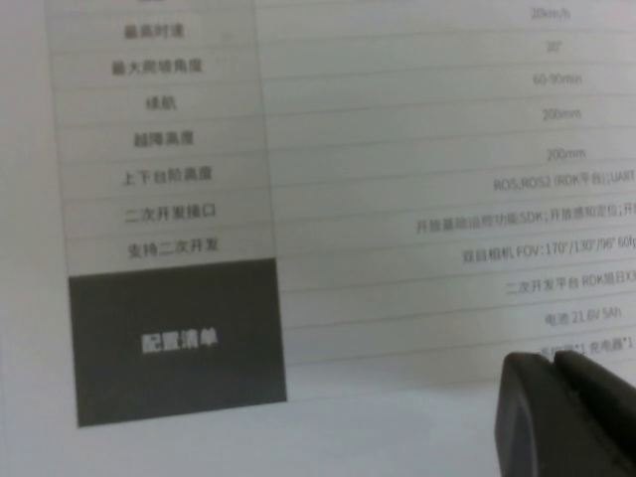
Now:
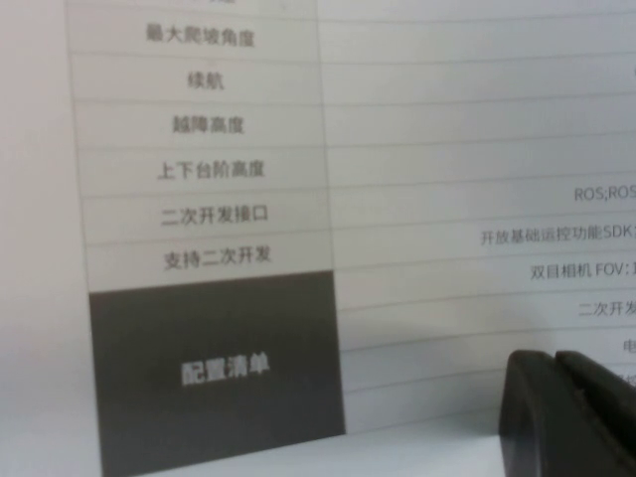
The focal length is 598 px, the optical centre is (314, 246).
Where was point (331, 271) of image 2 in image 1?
[274, 259]
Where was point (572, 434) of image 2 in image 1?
on the gripper
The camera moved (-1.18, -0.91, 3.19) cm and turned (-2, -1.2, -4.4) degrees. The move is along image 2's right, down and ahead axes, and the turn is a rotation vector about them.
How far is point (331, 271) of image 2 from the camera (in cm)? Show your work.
In image 1: (274, 259)
Lens distortion: small
Without the rotation = (274, 259) rotated by (2, 1.2, 4.4) degrees = (286, 236)
Shift in x = 286 − 331 = -45 px
Pixels from centre = 286 − 314 = -28 px
Depth = (focal length × move right − pixels from centre × move ahead) ÷ shift = (598 × (-1.18) − (-28) × 3.19) ÷ (-45) = (-705.64 − (-89.32)) ÷ (-45) = -616.32 ÷ (-45) = 13.7 cm
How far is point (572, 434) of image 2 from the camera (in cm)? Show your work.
In image 1: it moves with the camera, so can't triangulate
Depth by eye ≈ 8.1 cm
